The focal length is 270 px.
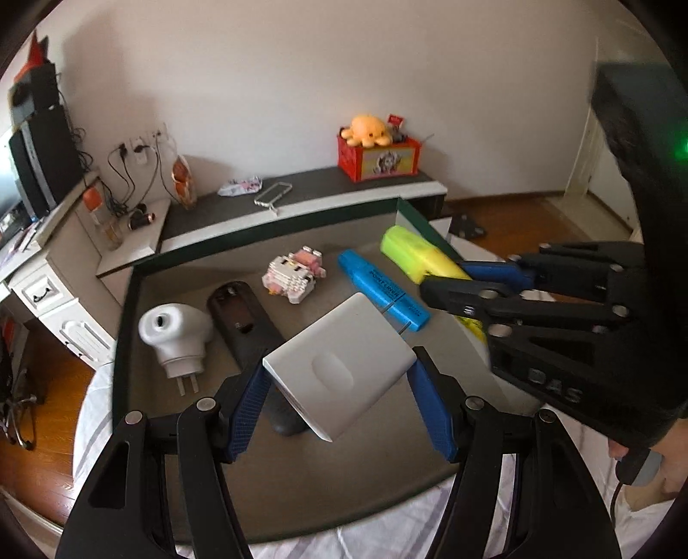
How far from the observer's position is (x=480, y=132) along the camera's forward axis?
1.227m

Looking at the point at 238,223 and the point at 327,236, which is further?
the point at 238,223

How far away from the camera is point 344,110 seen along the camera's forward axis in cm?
95.7

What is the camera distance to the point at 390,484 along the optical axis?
0.128 meters

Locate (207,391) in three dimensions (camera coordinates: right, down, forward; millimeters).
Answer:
(-96, 80, 167)

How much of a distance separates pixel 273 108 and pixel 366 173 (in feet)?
1.517

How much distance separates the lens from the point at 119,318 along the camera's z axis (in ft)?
0.494

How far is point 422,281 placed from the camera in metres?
0.136

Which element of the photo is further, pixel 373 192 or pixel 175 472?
pixel 373 192

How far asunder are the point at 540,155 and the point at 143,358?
8.248 feet

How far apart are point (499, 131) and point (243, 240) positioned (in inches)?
69.84

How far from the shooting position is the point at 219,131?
83.9 centimetres

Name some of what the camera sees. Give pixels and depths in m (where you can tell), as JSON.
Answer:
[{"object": "wooden floor", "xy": [537, 224], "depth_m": 1.577}, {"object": "low black-and-white cabinet", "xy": [300, 193], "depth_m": 0.956}, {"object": "white desk", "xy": [47, 283]}, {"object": "blue highlighter", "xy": [382, 293], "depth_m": 0.216}, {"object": "white square charger", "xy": [339, 369], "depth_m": 0.087}, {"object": "pink-white block toy", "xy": [295, 275], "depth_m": 0.213}]

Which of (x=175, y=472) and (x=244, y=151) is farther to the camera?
(x=244, y=151)

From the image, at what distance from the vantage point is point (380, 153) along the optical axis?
3.126 ft

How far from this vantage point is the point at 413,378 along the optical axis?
0.100m

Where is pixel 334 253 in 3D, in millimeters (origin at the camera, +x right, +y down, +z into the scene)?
(-3, -28, 261)

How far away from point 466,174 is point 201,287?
1.676 meters
